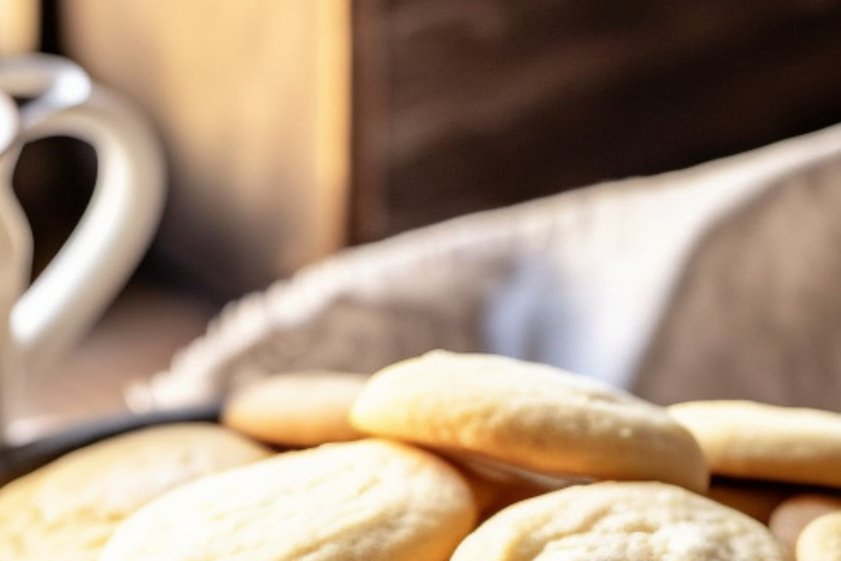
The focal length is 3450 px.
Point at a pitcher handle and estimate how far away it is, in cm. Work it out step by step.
Pixel: (105, 211)
Endpoints: (70, 348), (79, 67)
Span in the image = sqrt((79 - 70)^2 + (348 - 67)^2) = 281 px
Physical span ≈ 5.8 cm
Distance from the camera = focal length * physical span / span in the image = 3450 * 5.8 / 281 = 71.2 cm
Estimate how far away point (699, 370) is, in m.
0.755
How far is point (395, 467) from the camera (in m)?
0.589
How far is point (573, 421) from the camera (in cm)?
58.5
